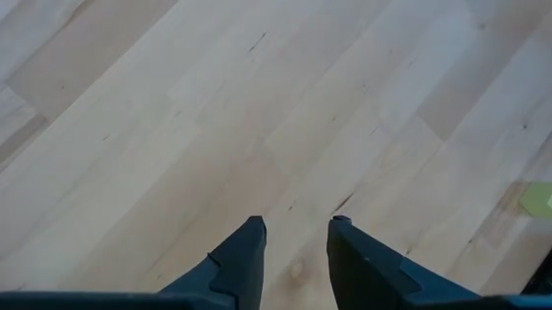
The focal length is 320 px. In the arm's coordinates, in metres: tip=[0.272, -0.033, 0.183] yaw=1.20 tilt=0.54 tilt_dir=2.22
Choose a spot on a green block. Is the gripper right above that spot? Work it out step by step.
Green block: at (546, 201)
Where the gripper would land: (214, 222)
Offset right in the picture ≈ 0.346 m
Offset up in the picture ≈ 0.018 m
Picture right, in the arm's axes = (cos(yaw), sin(yaw)) = (cos(1.20), sin(1.20)) = (0.362, 0.932)
Picture up, in the arm's axes = (-sin(yaw), cos(yaw)) = (-0.932, 0.362)
Move = offset right × picture right + offset up × picture up = 0.346 × (0.362, 0.932) + 0.018 × (-0.932, 0.362) = (0.108, 0.329) m
Target = tip + move = (0.272, -0.033) + (0.108, 0.329) = (0.380, 0.296) m
Distance to move = √(0.108² + 0.329²) = 0.346 m
Lined up (within 0.02 m)? 0.346 ≥ 0.02, so no
